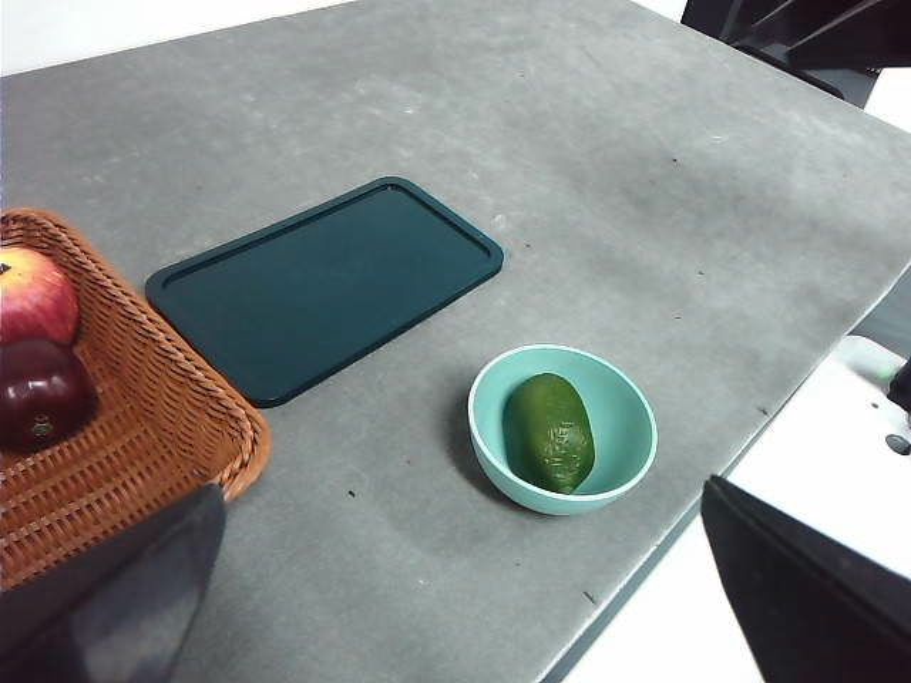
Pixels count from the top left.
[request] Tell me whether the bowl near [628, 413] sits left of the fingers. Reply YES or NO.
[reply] NO
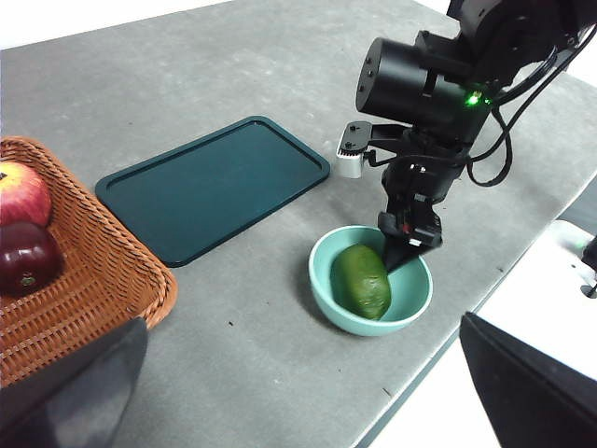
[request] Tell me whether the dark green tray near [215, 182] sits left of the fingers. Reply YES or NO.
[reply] YES
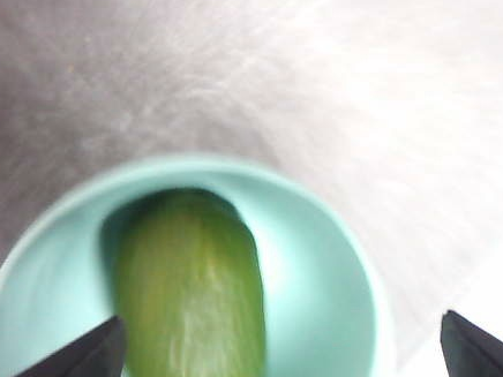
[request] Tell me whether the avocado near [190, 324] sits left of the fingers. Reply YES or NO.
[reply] YES
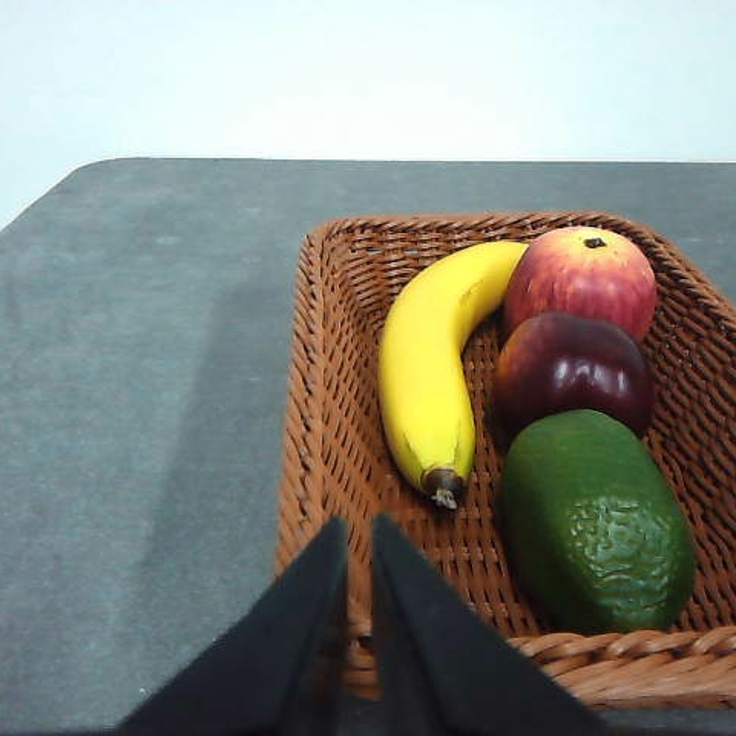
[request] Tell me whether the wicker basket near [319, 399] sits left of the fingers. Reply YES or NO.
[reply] YES
